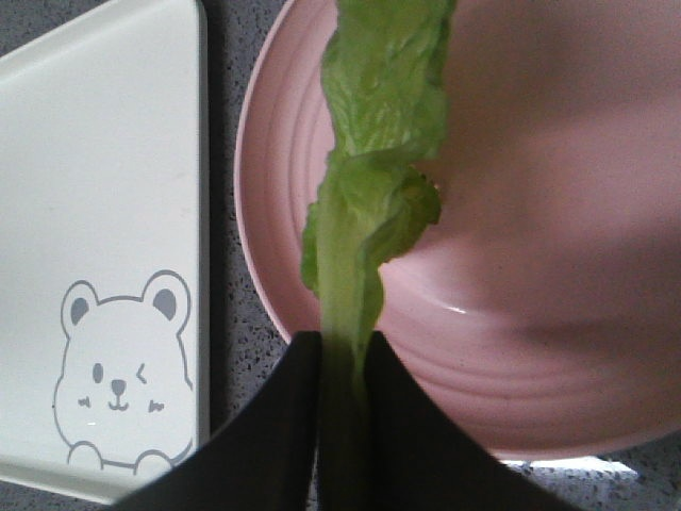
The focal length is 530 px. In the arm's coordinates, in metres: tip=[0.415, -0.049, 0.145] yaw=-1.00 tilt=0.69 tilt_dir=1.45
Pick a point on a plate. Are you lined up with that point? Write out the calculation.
Plate: at (530, 314)
Where the gripper would land if lowered vertically: (448, 337)
Offset right in the image ≈ 0.027 m
Offset up in the image ≈ 0.010 m
Image right, in the arm's axes = (cos(yaw), sin(yaw)) = (cos(-1.00), sin(-1.00)) = (0.540, -0.841)
Image up, in the arm's axes = (-sin(yaw), cos(yaw)) = (0.841, 0.540)
Move = offset right * image right + offset up * image up = 0.027 * (0.540, -0.841) + 0.010 * (0.841, 0.540) = (0.023, -0.017) m
Goal = tip + move = (0.415, -0.049) + (0.023, -0.017) = (0.438, -0.066) m
Distance to move = sqrt(0.023^2 + (-0.017)^2) = 0.029 m
Lined up (within 0.02 m)? 0.029 >= 0.02, so no
